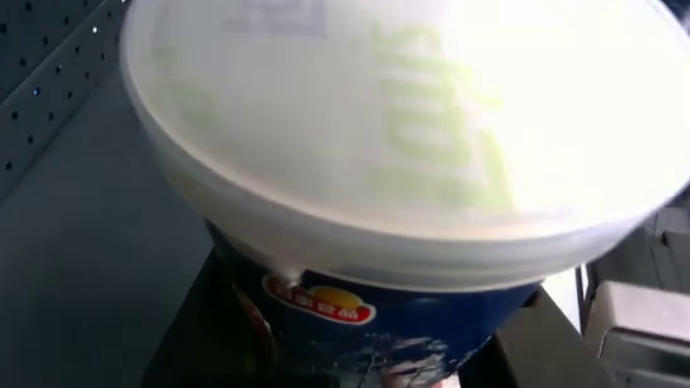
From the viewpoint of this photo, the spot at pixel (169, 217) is 276 mm away.
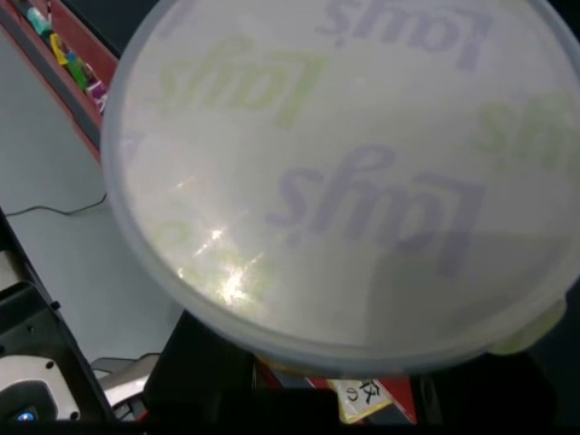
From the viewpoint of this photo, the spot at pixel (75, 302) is 1285 mm away.
